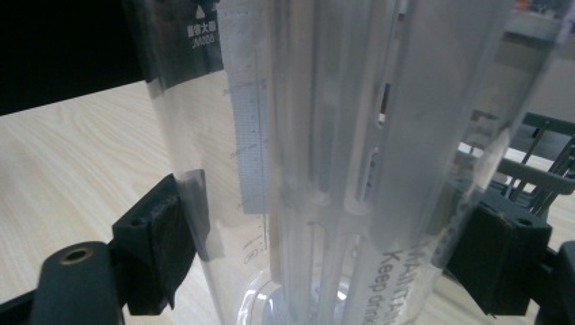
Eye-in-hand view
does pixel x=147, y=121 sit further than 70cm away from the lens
No
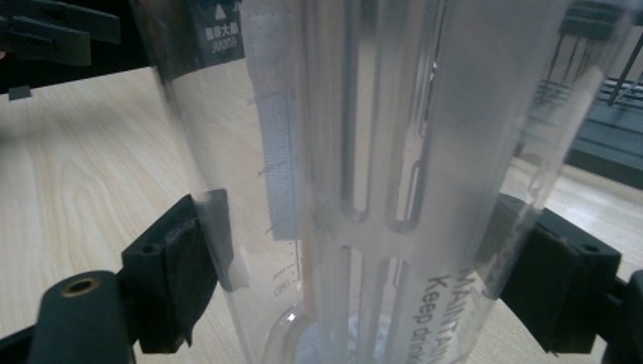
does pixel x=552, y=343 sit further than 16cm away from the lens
No
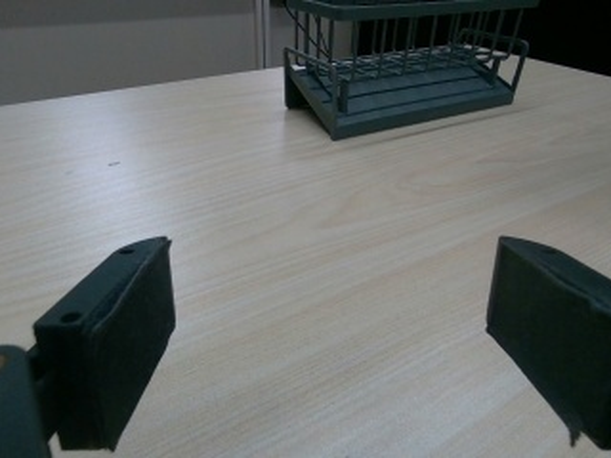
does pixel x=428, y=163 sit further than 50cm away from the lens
No
